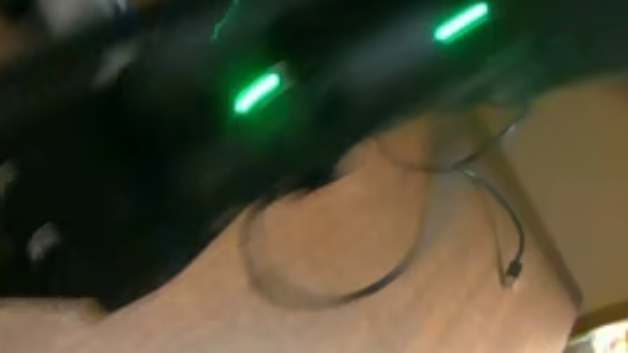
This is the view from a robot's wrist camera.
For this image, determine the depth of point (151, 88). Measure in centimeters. The camera is separated from point (151, 88) by 19 centimeters.
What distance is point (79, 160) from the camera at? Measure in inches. From the viewpoint of this photo, point (79, 160) is 8 inches away.
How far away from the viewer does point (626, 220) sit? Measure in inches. The depth of point (626, 220) is 35 inches.
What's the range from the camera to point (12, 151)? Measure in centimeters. Relative to the camera, point (12, 151) sits at a depth of 19 centimeters.
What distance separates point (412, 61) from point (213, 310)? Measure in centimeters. A string stretched from point (412, 61) to point (213, 310) would measure 32 centimeters.
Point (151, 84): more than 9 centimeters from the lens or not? yes
